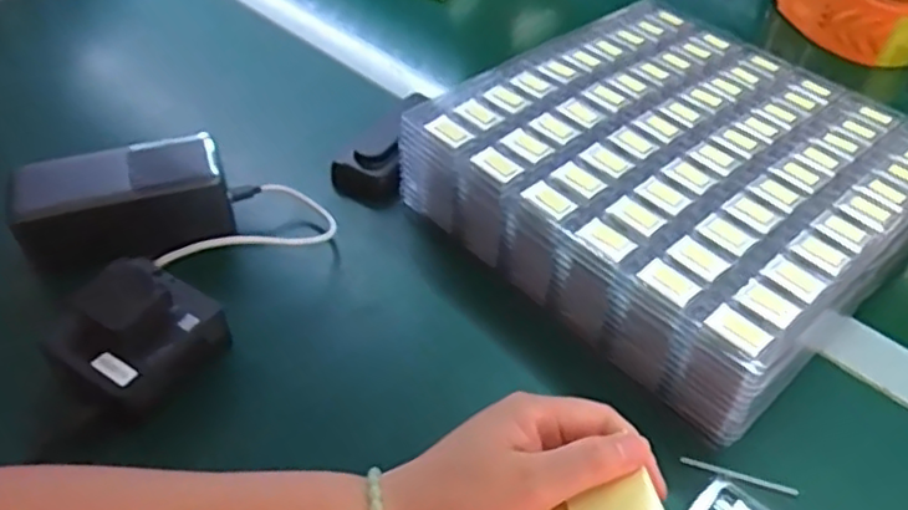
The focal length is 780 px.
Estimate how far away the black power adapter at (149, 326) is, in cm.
44.1
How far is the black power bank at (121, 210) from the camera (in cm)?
51.8
